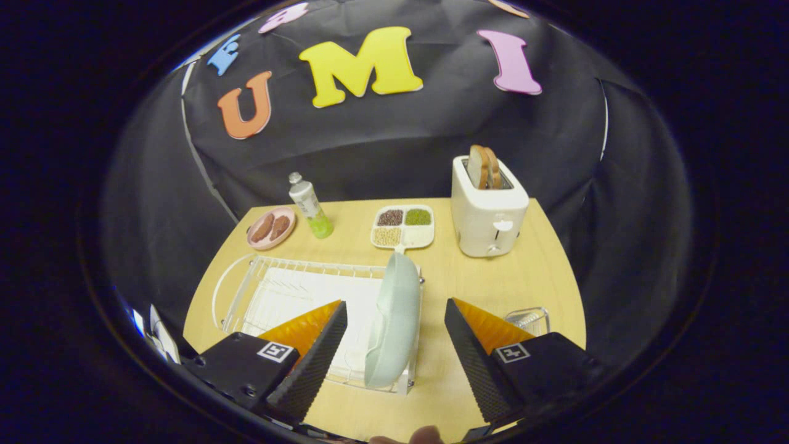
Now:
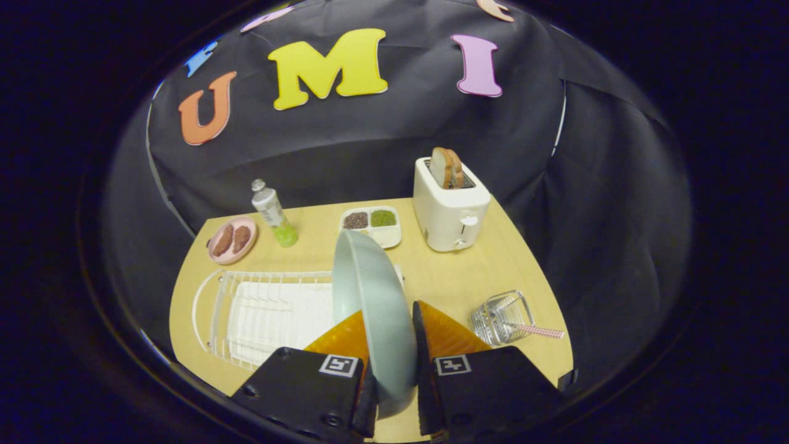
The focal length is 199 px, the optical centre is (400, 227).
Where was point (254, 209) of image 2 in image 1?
[292, 201]
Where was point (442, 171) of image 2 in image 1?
[478, 170]
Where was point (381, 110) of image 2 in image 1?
[419, 108]
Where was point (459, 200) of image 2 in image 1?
[494, 202]
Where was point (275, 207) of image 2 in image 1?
[310, 199]
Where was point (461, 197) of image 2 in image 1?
[497, 198]
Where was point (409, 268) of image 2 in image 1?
[436, 271]
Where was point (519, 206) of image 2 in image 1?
[567, 213]
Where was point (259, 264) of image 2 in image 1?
[292, 252]
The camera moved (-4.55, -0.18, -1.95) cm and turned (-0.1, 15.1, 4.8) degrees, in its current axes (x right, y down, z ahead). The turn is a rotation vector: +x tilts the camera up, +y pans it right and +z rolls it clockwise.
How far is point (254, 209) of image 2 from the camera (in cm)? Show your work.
Same point in image 1: (292, 201)
Lens distortion: too large to triangulate
Depth by eye ≈ 61.8 cm
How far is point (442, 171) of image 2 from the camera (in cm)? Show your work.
Same point in image 1: (478, 170)
Lens distortion: too large to triangulate
Depth by eye ≈ 42.5 cm
